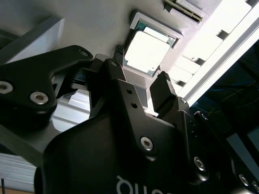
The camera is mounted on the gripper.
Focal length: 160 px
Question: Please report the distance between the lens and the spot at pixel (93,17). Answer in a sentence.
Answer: In camera coordinates, the spot at pixel (93,17) has a depth of 17.3 cm.

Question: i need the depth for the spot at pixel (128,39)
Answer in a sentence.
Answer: The spot at pixel (128,39) lies at roughly 18.9 cm from the camera.

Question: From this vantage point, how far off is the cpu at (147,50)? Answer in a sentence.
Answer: Relative to the camera, the cpu at (147,50) sits at a depth of 18.1 cm.

